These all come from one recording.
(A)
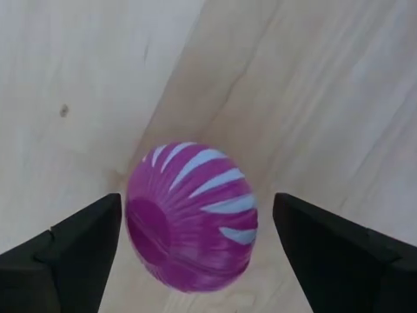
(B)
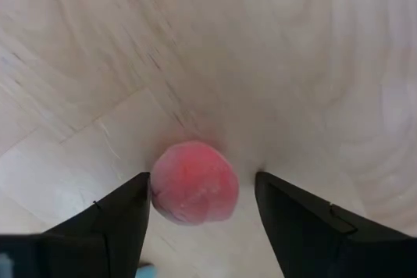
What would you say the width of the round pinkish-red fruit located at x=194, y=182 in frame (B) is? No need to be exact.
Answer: It's about 3 cm across.
